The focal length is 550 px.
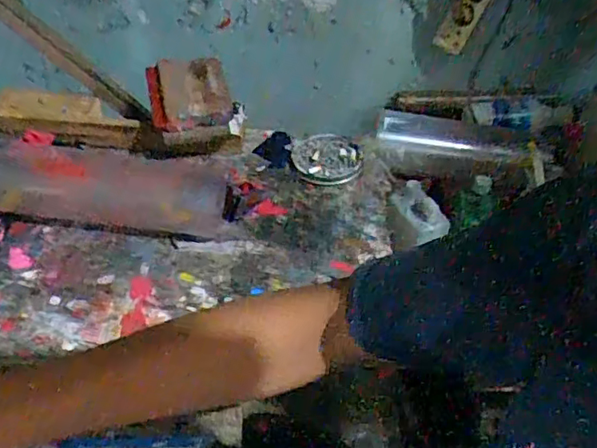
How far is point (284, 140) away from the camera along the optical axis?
0.77 m

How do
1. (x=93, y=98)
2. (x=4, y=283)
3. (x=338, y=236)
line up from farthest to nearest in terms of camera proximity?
(x=93, y=98), (x=338, y=236), (x=4, y=283)

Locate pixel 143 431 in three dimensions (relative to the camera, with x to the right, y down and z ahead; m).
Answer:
(-0.126, 0.169, 0.451)

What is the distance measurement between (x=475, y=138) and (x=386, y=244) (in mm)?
403

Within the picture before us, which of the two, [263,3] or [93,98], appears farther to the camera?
[263,3]

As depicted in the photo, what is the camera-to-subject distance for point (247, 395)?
1.338 feet

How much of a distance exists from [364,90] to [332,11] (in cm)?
22.2

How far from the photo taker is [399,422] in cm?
40.6

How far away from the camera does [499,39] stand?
1.08 metres

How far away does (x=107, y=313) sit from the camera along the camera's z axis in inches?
22.28

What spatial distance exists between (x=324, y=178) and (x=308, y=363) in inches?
14.51

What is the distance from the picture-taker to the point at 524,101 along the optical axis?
1009 mm

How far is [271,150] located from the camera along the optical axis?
0.76 m

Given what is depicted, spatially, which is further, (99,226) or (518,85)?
(518,85)

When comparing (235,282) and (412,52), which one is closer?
(235,282)

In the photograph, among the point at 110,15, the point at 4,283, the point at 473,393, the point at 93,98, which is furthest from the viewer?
the point at 110,15

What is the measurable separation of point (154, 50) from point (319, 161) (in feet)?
1.66

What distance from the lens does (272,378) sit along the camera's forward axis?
406 mm

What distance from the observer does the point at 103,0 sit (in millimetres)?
866

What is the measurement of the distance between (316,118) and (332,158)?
0.52 metres

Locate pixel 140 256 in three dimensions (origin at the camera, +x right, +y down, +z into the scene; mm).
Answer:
(-178, 36, 622)

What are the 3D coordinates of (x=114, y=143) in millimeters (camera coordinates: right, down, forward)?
(-245, -107, 739)

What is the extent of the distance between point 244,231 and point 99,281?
17.2cm
